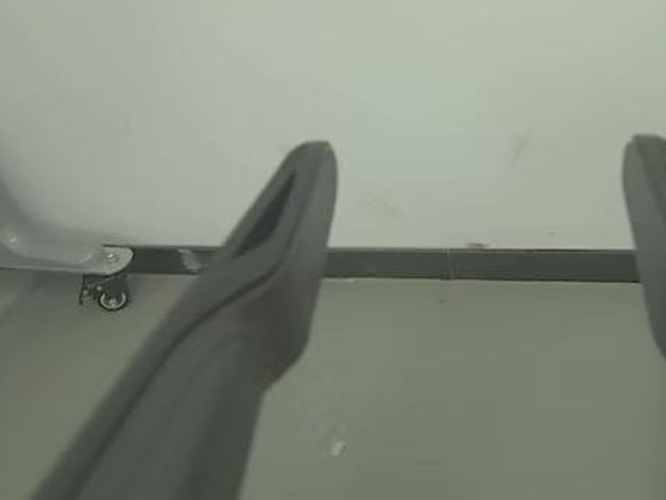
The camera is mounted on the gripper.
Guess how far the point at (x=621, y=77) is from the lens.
63 cm

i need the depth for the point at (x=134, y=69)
83 cm

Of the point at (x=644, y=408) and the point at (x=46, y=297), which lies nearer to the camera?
the point at (x=644, y=408)

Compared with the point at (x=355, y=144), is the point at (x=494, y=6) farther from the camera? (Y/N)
N

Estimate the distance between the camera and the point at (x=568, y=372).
74 cm

